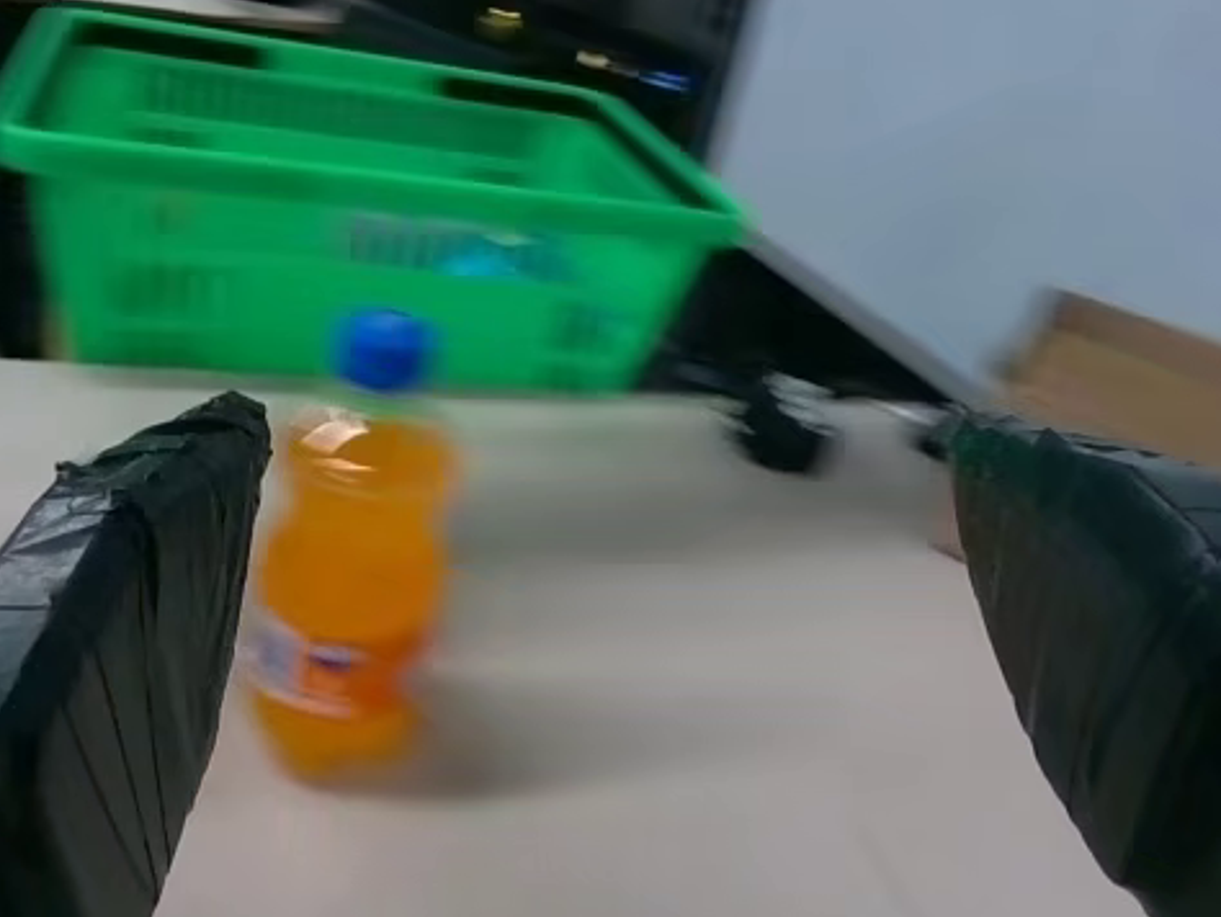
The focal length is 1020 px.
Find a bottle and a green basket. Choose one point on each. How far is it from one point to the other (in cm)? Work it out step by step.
Bottle: pixel (351, 565), depth ≈ 28.5 cm
Green basket: pixel (225, 248), depth ≈ 51.1 cm
Offset in the image plane ≈ 15.0 cm
Depth offset = 51.1 - 28.5 = 22.6 cm
Straight-line distance = √(offset in the image plane² + depth offset²) = √(15.0² + 22.6²) = 27.1 cm
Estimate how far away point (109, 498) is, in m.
0.074
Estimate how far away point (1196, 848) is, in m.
0.066
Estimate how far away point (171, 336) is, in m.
0.530
